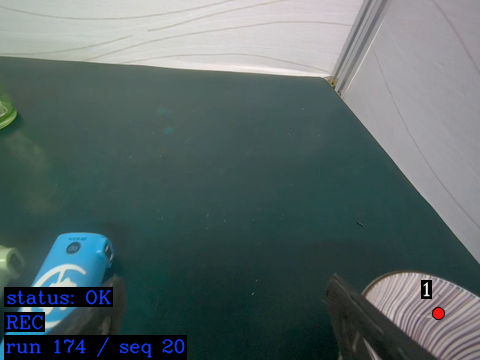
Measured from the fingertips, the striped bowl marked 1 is 134 mm away.
